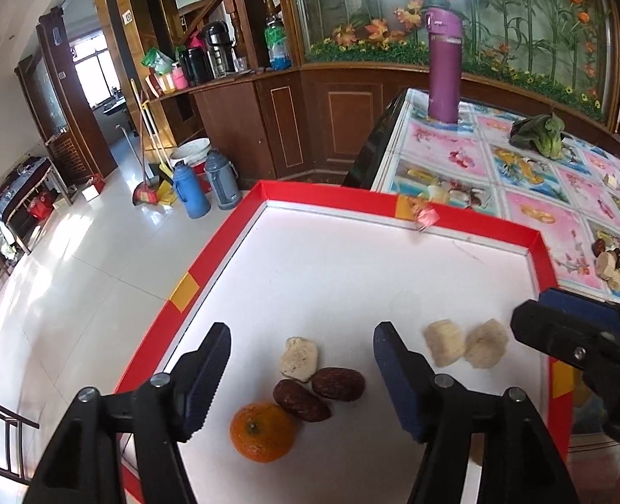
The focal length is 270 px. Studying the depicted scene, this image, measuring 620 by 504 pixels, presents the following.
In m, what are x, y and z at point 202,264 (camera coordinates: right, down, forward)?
(-0.078, 0.009, 0.186)

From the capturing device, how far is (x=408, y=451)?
0.347 feet

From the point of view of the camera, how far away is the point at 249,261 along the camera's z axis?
0.690 feet

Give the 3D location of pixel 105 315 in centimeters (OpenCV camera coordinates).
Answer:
(-108.2, 33.0, 110.0)

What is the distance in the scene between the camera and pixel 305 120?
1356 millimetres

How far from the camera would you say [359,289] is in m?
0.182

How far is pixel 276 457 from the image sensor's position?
102 mm

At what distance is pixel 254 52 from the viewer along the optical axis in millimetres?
1104

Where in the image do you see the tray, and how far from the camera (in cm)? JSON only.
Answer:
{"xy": [216, 243], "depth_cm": 19.8}

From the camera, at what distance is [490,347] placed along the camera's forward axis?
0.121 meters

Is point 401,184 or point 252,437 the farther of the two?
point 401,184

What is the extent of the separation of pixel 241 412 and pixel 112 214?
2390 mm

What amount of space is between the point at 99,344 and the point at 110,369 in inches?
7.47

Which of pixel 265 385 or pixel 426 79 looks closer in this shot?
pixel 265 385

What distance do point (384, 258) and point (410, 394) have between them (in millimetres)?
136

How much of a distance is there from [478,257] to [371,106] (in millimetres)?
1230

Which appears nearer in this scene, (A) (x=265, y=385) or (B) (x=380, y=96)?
(A) (x=265, y=385)

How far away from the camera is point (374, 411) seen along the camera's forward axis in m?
0.125
